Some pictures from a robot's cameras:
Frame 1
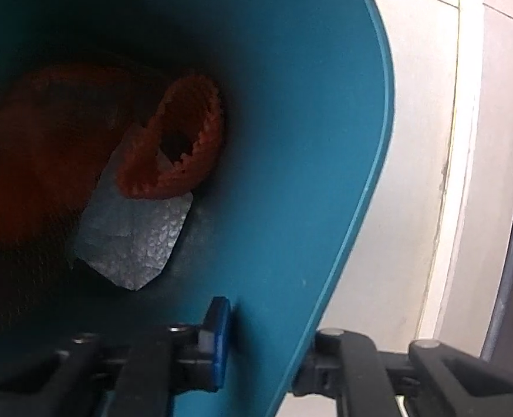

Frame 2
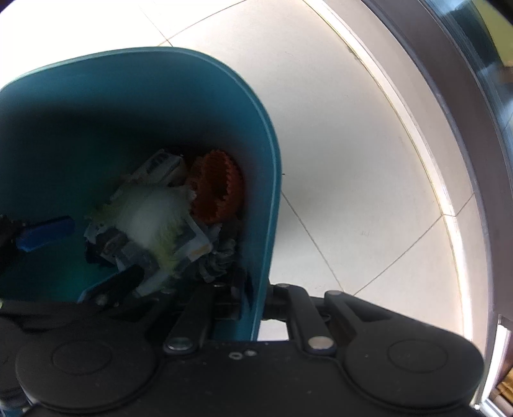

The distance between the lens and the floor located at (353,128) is 11.2 in.
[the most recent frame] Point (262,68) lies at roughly 10.3 in from the camera.
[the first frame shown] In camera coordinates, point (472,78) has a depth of 16.3 in.
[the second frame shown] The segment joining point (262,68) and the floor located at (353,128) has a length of 5.4 in.
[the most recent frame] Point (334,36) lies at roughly 10.2 in from the camera.
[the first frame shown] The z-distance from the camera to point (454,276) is 17.7 in.
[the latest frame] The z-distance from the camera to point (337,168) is 11.4 in.
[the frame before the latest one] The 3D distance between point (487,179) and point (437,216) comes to 3.2 in.
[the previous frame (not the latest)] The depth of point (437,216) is 16.8 in.
